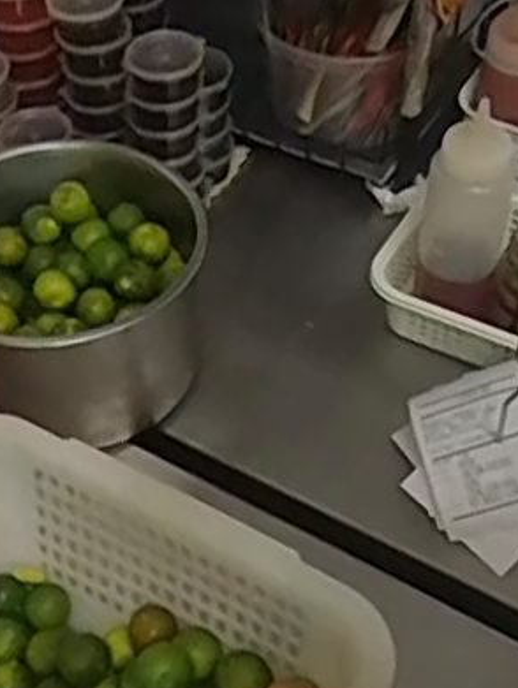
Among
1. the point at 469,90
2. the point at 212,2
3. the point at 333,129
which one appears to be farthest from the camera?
the point at 212,2

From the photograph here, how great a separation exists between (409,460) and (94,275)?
0.228m

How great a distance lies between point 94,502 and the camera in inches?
19.94

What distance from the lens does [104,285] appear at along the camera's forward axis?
0.638 m

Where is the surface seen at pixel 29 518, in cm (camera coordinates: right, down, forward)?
(-12.5, 9.5, 54.0)

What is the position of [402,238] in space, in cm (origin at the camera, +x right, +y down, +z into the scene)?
(9.1, -6.6, 64.5)

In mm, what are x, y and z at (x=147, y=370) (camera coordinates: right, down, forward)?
(-68, 16, 613)

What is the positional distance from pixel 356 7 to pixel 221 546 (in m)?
0.488

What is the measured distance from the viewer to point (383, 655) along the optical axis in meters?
0.434

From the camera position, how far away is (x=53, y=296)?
620 millimetres

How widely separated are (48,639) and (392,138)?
17.34 inches

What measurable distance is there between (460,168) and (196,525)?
269mm

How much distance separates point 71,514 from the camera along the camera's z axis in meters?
0.520

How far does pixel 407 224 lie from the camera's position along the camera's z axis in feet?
2.092

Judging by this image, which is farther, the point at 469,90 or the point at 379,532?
the point at 469,90

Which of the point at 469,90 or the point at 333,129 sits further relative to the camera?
the point at 333,129

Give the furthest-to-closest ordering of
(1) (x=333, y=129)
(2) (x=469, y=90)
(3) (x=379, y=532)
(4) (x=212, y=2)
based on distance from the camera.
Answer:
(4) (x=212, y=2) > (1) (x=333, y=129) > (2) (x=469, y=90) > (3) (x=379, y=532)

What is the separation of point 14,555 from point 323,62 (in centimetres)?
40.9

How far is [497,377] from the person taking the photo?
0.598 meters

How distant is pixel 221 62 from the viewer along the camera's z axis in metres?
0.735

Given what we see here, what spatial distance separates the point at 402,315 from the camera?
26.56 inches
